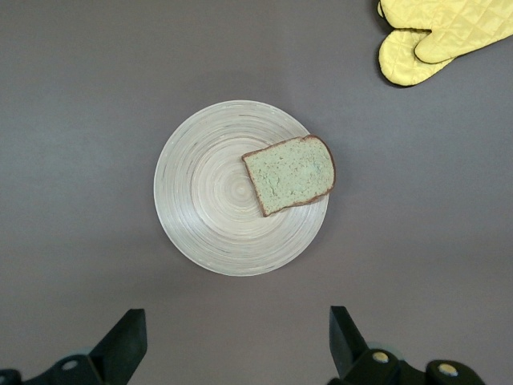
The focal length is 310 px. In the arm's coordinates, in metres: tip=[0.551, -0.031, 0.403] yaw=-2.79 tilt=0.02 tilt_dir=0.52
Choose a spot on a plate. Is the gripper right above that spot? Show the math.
Plate: pixel (211, 216)
Where the gripper would land: (258, 209)
Offset right in the picture ~ -0.086 m
Offset up in the picture ~ -0.010 m
Picture right, in the arm's axes = (cos(yaw), sin(yaw)) = (cos(-2.79), sin(-2.79)) = (-0.939, -0.344)
Picture up, in the arm's axes = (-sin(yaw), cos(yaw)) = (0.344, -0.939)
Move = offset right * picture right + offset up * picture up = -0.086 * (-0.939, -0.344) + (-0.010) * (0.344, -0.939) = (0.077, 0.039) m
Goal = tip + move = (0.551, -0.031) + (0.077, 0.039) = (0.628, 0.008) m
Distance to move = sqrt(0.077**2 + 0.039**2) = 0.086 m
Lined up (within 0.02 m)? 0.086 >= 0.02, so no
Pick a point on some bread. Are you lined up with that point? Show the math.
Bread: pixel (291, 172)
Where the gripper would land: (258, 209)
Offset right in the picture ~ 0.057 m
Offset up in the picture ~ 0.066 m
Picture right, in the arm's axes = (cos(yaw), sin(yaw)) = (cos(-2.79), sin(-2.79)) = (-0.939, -0.344)
Picture up, in the arm's axes = (-sin(yaw), cos(yaw)) = (0.344, -0.939)
Move = offset right * picture right + offset up * picture up = 0.057 * (-0.939, -0.344) + 0.066 * (0.344, -0.939) = (-0.031, -0.082) m
Goal = tip + move = (0.551, -0.031) + (-0.031, -0.082) = (0.520, -0.113) m
Distance to move = sqrt((-0.031)**2 + (-0.082)**2) = 0.088 m
Lined up (within 0.02 m)? 0.088 >= 0.02, so no
